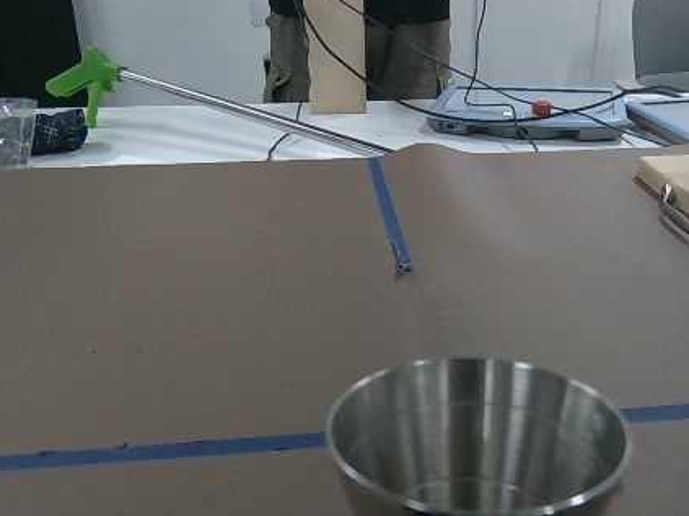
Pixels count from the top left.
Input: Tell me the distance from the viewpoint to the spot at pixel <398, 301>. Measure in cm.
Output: 43.1 cm
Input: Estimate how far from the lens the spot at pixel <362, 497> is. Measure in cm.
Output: 16.6 cm
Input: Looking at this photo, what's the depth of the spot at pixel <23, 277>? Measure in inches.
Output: 18.9 in
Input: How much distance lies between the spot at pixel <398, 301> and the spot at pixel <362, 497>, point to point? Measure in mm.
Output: 267 mm
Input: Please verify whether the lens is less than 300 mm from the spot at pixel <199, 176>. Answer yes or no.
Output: no
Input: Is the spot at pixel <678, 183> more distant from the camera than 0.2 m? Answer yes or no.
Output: yes
